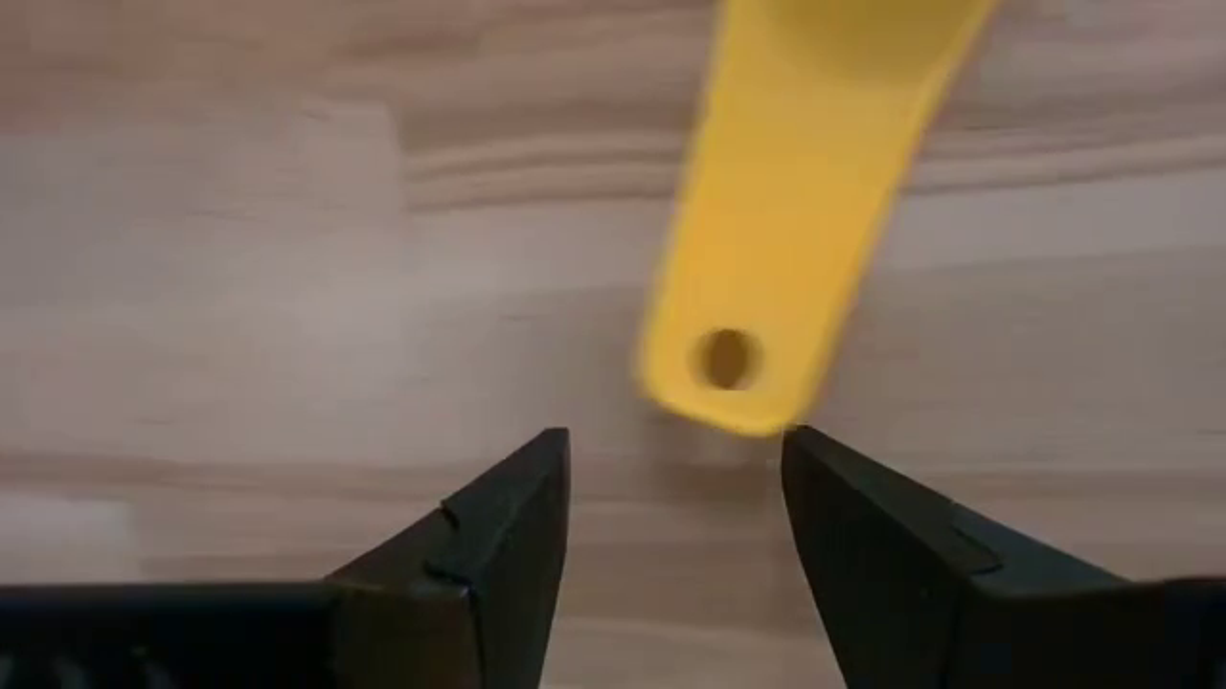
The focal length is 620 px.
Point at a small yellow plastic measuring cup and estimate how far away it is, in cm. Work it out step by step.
Position in the image: (832, 67)
Opposite edges: (694, 141), (878, 226)
Span in pixels = √((878 - 694)² + (226 - 141)²) = 203 px
True span ≈ 3.4 cm
Distance from the camera = focal length × true span / span in pixels = 620 × 3.4 / 203 = 10.4 cm
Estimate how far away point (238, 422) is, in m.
0.139
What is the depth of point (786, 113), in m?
0.105
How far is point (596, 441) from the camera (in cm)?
12.5
